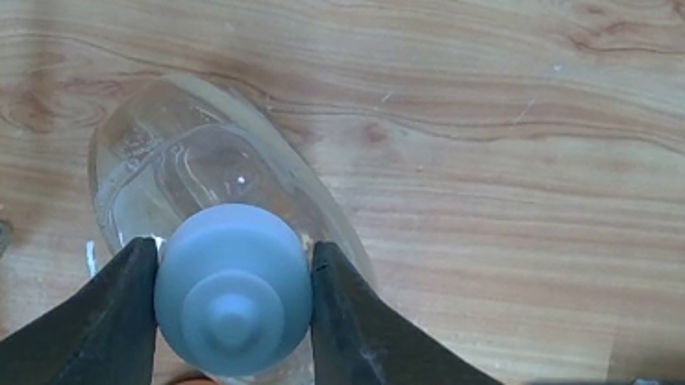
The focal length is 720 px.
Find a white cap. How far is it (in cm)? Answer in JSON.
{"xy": [232, 295], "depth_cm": 12.3}
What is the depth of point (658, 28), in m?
0.31
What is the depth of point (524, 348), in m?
0.32
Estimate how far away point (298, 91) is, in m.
0.31
